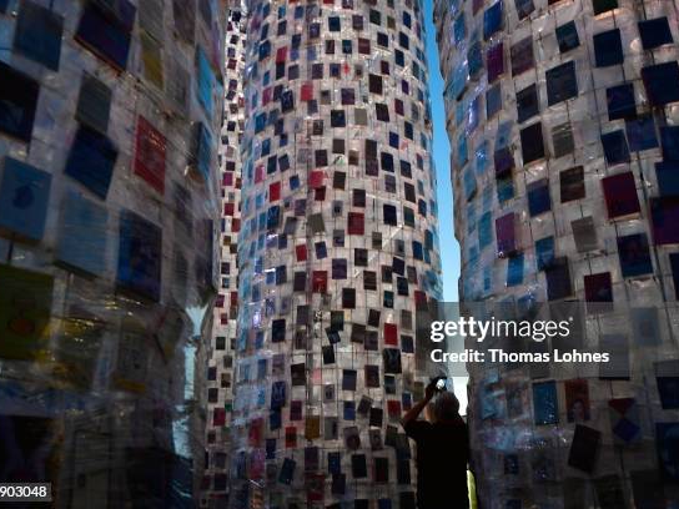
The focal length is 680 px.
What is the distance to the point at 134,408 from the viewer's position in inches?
149

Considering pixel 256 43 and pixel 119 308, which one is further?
pixel 256 43

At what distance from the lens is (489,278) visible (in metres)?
7.18

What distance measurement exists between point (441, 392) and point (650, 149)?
3.14 meters

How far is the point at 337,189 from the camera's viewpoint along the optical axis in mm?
14454

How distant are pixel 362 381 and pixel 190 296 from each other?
9.02 metres

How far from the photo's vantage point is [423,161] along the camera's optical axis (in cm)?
1587

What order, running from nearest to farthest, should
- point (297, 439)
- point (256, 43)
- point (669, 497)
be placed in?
point (669, 497) → point (297, 439) → point (256, 43)

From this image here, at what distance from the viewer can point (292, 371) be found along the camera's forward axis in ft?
43.9

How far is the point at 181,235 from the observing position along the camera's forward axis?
179 inches

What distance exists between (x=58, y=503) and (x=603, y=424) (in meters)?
4.37

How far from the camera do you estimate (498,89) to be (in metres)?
7.59

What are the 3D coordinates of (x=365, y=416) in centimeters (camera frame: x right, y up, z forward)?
(49, -309, 1296)

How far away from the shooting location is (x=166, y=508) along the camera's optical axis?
3912 mm

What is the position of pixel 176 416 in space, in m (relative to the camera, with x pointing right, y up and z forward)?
(-1.02, -1.01, 4.24)

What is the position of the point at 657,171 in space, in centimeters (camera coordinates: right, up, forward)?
(282, 74, 599)

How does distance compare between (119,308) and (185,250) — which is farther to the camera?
(185,250)

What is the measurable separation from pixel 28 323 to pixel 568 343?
15.1 feet

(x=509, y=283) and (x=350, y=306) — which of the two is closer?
(x=509, y=283)

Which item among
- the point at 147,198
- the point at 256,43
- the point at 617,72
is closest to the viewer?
the point at 147,198

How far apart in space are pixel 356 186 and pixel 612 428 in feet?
31.2

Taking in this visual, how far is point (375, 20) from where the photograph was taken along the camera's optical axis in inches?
629

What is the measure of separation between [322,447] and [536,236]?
7446 mm
